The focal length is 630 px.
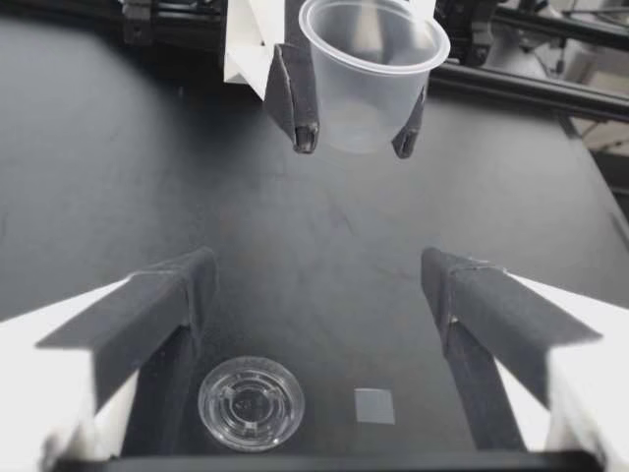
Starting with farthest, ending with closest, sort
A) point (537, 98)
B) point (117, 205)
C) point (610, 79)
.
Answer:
point (610, 79) > point (537, 98) > point (117, 205)

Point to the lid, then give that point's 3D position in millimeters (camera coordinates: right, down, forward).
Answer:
(251, 403), at (-38, 79, 288)

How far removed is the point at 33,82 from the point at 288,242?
0.214 m

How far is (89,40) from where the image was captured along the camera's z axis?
477 mm

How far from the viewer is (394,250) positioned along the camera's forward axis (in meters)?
0.385

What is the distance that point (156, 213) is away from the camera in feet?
1.184

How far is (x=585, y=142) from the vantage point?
57.9cm

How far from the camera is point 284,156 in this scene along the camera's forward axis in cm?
42.7

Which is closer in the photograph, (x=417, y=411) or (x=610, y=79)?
(x=417, y=411)

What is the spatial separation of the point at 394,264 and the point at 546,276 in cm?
10.2

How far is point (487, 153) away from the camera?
489mm

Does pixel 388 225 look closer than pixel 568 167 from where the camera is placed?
Yes

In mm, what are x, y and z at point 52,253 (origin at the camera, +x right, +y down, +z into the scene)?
(-146, 11, 324)

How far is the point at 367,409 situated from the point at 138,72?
30.4 cm

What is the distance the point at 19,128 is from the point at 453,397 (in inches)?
11.93

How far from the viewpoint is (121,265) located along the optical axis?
328mm

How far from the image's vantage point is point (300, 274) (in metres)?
0.353

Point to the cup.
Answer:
(373, 74)

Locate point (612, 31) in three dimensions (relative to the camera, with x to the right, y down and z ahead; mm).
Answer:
(313, -226, 704)
